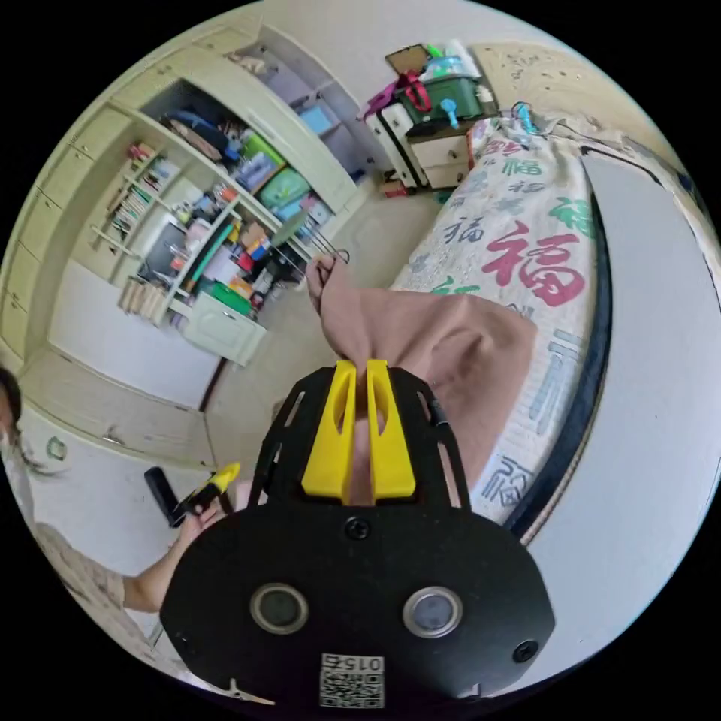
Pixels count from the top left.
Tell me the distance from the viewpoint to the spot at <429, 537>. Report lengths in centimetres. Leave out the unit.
4.3

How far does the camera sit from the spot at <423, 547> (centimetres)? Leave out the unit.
4.1

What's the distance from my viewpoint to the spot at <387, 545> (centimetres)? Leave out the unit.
4.2

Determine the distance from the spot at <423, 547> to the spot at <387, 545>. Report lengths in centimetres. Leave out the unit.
0.9

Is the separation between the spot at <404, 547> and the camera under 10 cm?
Yep.

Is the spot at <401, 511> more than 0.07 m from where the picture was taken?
Nope.

